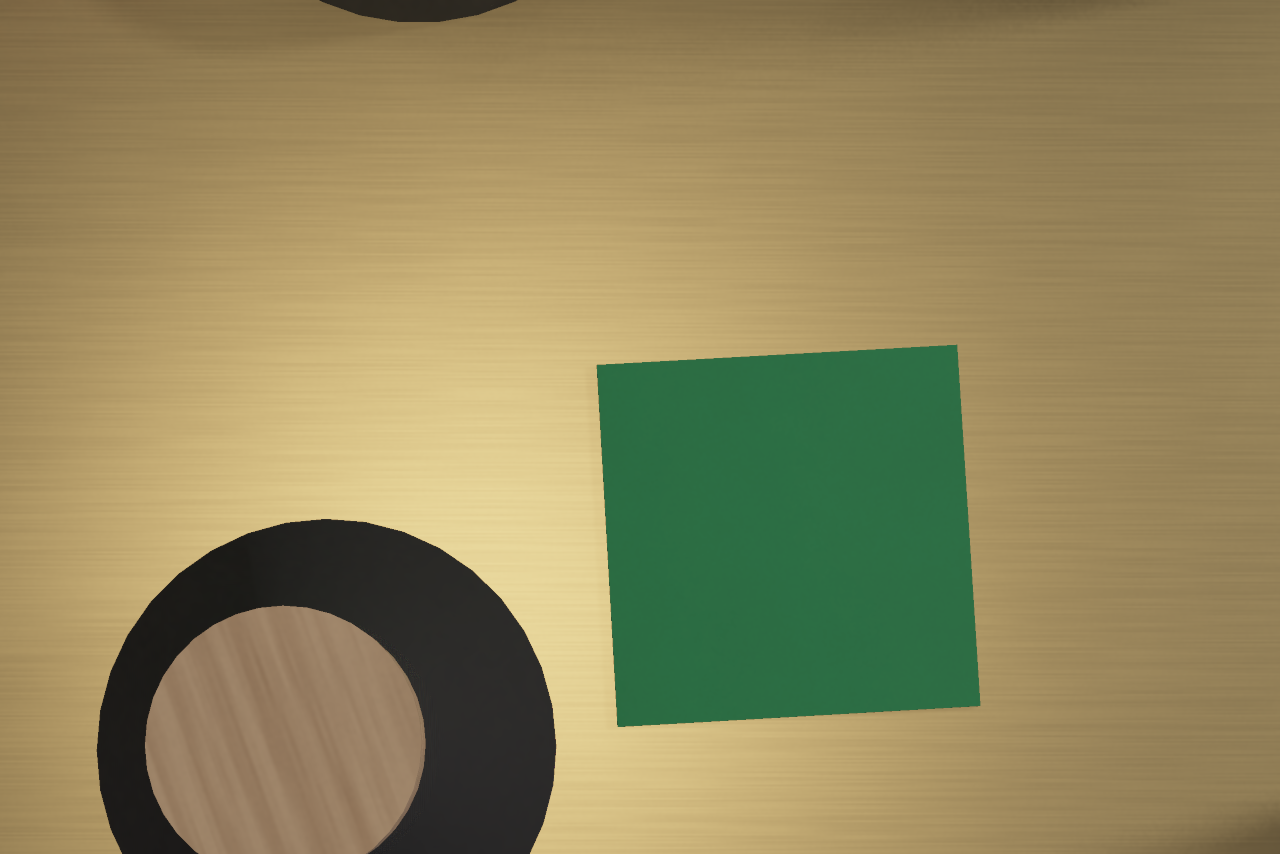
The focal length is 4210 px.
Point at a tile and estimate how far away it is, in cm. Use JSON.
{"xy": [787, 535], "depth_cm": 69.0}
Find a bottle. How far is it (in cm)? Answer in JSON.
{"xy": [326, 705], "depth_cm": 45.8}
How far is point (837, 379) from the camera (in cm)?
69.2
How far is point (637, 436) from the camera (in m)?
0.69
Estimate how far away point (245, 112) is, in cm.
69.6
